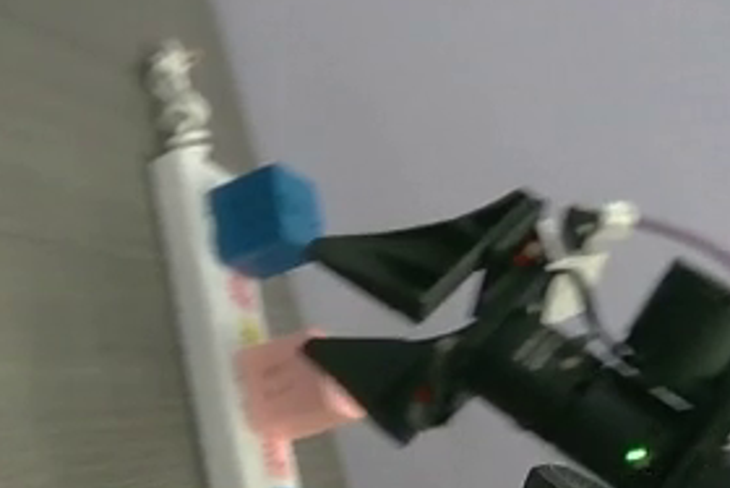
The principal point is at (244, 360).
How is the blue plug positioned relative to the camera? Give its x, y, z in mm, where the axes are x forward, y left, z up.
(716, -14, 99)
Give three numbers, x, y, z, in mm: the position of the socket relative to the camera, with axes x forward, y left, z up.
(663, -3, -81)
